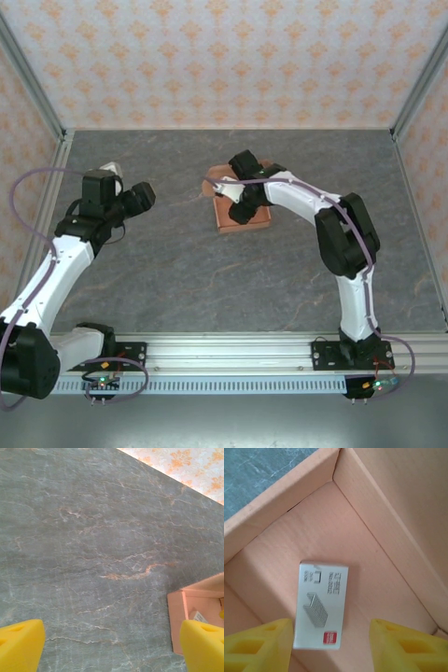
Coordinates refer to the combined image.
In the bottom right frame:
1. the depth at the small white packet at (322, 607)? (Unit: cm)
11.5 cm
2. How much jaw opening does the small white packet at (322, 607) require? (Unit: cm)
3.0 cm
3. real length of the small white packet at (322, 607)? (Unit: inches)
2.2 in
